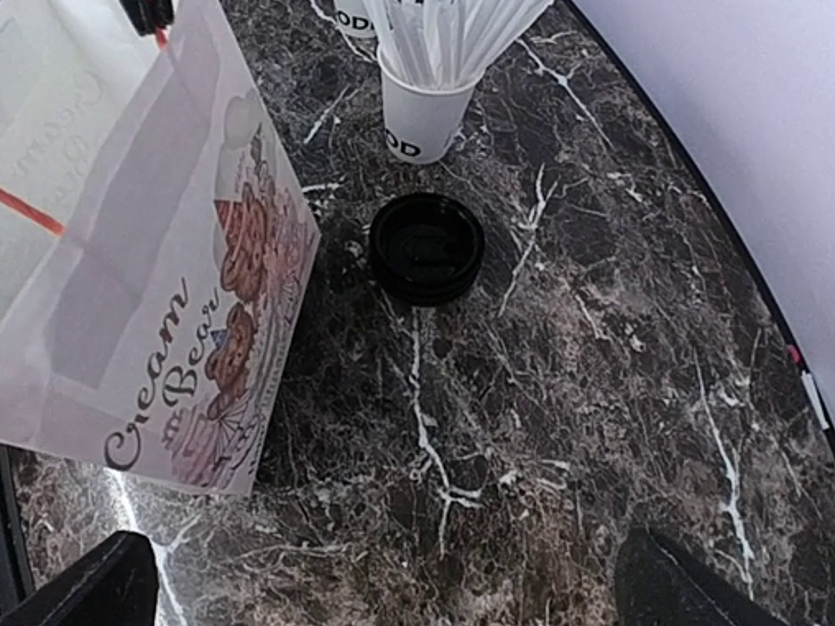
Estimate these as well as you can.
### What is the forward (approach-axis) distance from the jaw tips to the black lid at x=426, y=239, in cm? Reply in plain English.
The approach depth from the fingertips to the black lid at x=426, y=239 is about 36 centimeters.

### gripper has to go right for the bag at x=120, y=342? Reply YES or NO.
NO

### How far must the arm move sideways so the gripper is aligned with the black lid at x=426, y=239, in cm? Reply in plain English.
Seen from the wrist camera, the black lid at x=426, y=239 is offset from the fingertips by 3 centimeters right.

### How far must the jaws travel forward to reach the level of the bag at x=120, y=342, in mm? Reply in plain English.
Only counting the approach direction, the bag at x=120, y=342 is forward of the fingertip plane by 98 millimeters.

